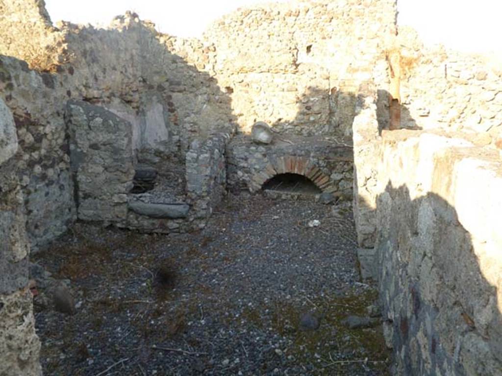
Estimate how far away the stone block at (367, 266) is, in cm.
436.3
